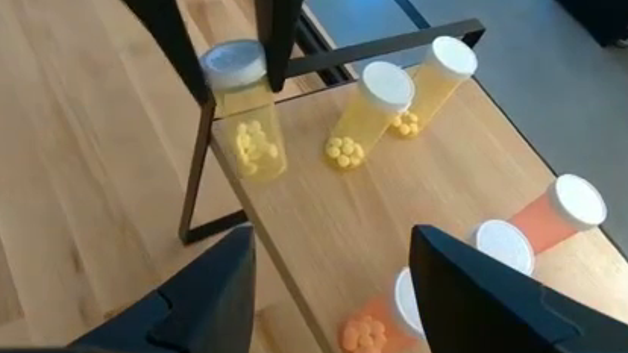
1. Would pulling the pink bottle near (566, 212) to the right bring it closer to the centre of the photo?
no
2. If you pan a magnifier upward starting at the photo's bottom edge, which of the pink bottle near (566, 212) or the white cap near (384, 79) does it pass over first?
the pink bottle
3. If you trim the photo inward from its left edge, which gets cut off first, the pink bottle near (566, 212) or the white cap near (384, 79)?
the white cap
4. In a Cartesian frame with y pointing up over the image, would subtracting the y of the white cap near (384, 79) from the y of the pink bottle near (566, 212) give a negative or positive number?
negative
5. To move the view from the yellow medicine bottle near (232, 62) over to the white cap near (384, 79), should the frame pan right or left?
right
